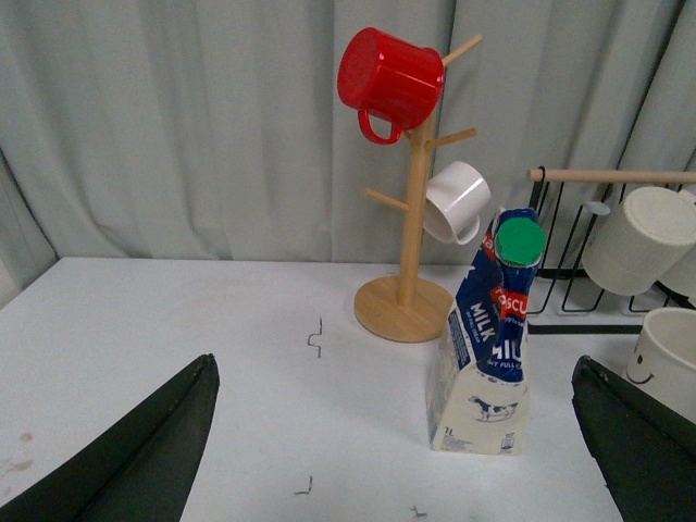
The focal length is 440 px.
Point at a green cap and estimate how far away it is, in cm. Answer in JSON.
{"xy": [520, 238], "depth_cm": 27.7}
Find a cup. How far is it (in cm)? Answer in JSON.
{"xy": [458, 195], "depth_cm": 46.4}
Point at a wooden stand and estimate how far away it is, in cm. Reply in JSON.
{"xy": [402, 307], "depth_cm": 52.7}
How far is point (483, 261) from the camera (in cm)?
35.6
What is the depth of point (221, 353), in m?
0.47
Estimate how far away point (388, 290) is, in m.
0.56
